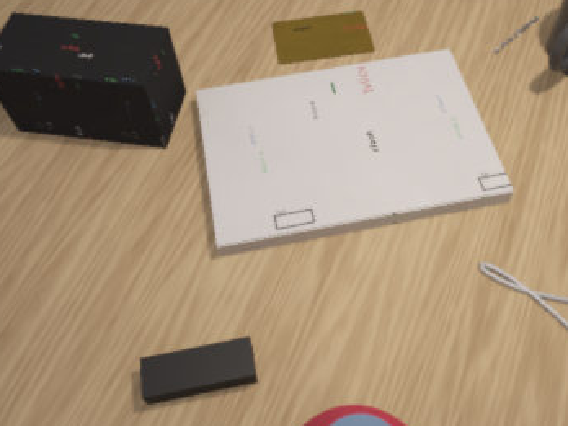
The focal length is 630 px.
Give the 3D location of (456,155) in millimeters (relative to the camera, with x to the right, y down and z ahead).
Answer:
(129, -43, 464)

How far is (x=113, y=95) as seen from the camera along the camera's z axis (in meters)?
0.456

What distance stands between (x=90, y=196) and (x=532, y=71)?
0.377 meters

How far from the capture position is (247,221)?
17.58 inches

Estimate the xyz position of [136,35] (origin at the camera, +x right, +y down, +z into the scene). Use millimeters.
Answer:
(-109, -133, 467)

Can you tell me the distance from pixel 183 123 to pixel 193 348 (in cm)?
19.8

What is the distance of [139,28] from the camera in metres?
0.470

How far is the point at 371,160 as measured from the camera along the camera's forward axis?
467mm

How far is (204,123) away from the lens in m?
0.495

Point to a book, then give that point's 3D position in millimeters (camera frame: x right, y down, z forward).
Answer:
[345,150], at (47, -48, 473)

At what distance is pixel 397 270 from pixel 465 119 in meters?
0.137

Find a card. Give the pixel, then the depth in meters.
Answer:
(322,38), 0.556 meters

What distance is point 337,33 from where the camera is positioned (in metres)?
0.558

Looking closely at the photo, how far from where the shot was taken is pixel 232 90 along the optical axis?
51.1cm

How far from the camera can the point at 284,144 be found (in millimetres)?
480

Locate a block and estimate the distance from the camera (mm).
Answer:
(198, 371), 393 mm
